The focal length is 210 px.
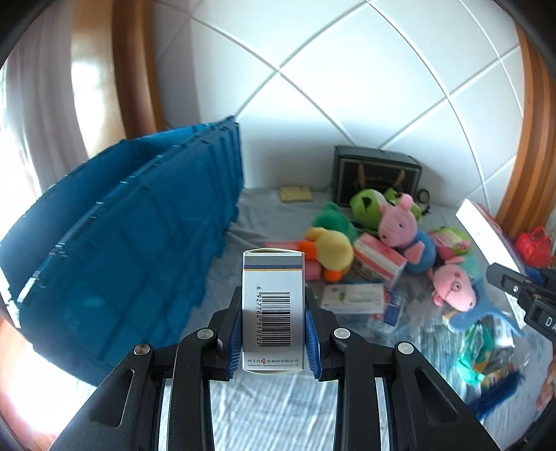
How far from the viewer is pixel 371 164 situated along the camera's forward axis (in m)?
0.556

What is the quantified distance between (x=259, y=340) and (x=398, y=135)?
0.767 metres

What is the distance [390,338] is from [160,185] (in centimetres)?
44.6

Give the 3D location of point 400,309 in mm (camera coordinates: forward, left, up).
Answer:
(342, -242, -139)

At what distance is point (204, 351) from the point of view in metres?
0.070

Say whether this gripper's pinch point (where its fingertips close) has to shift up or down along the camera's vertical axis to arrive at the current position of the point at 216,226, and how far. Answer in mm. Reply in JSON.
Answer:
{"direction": "up", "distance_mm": 55}

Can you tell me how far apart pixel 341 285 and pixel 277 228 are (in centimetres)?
26.0

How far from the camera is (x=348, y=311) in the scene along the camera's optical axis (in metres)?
0.360

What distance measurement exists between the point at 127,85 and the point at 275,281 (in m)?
0.864

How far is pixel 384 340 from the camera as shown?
0.326 metres

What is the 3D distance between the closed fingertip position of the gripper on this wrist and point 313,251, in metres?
0.294

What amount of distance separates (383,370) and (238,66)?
782 millimetres

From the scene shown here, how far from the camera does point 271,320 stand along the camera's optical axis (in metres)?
0.093

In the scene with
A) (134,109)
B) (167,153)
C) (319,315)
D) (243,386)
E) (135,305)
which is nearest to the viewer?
(319,315)

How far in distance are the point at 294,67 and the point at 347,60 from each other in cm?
17.2

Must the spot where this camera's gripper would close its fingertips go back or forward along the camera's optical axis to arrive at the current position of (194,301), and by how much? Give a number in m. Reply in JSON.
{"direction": "forward", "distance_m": 0.180}

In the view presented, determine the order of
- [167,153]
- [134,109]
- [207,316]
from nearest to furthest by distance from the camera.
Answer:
[167,153]
[207,316]
[134,109]

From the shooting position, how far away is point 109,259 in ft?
0.481

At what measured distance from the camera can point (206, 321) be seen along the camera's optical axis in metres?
0.388

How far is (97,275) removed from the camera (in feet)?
0.430

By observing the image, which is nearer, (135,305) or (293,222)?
(135,305)

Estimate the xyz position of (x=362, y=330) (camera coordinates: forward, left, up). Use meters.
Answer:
(0.351, -0.166, -0.176)

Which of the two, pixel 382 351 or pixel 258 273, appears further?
pixel 258 273

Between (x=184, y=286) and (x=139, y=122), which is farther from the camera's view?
(x=139, y=122)

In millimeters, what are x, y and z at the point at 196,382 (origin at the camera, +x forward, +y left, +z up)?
(53, 24, -46)

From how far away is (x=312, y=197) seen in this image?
2.370 ft

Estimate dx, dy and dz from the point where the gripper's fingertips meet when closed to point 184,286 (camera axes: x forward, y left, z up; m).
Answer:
(0.151, 0.126, -0.036)
